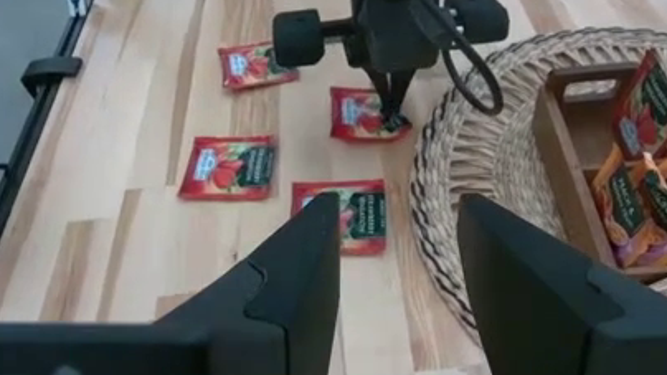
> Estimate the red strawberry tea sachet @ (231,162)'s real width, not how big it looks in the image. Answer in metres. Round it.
0.08
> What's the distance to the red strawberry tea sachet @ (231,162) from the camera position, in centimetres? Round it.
46
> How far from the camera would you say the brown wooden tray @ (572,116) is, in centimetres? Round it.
43
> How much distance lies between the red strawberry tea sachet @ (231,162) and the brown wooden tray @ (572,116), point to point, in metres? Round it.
0.28
